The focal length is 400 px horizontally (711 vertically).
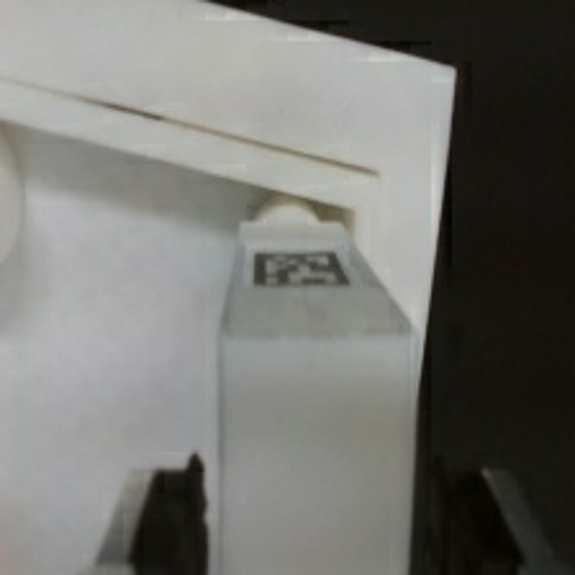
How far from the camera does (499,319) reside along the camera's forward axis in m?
0.16

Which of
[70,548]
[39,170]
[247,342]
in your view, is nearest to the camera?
[247,342]

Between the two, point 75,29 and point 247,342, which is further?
point 75,29

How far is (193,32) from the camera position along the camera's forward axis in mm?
118

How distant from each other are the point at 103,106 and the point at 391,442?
0.10 meters

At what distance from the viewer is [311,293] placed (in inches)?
3.00

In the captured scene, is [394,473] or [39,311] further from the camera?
[39,311]

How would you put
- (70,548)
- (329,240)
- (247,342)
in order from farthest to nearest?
(70,548) → (329,240) → (247,342)

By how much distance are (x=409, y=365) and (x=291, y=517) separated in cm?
2.4

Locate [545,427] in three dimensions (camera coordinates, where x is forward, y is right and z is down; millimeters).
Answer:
(171, 106, 34)

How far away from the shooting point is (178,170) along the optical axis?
0.486 feet

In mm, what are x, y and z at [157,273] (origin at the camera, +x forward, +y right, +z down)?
(153, -50, -2)

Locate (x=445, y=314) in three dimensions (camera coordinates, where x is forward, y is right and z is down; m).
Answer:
(0.162, 0.061, 0.007)

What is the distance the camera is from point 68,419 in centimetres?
16.1

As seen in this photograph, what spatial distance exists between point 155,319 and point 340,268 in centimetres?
9.6

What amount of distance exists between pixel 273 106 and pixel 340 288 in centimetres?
5.5

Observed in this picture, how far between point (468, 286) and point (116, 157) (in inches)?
5.36

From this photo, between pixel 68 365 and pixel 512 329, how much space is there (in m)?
0.18

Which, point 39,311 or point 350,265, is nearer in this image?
point 350,265

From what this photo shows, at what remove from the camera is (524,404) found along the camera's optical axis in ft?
0.55

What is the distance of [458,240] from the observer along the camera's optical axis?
6.23 inches

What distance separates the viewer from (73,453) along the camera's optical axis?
163 millimetres

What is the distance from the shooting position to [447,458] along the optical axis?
17.1 centimetres
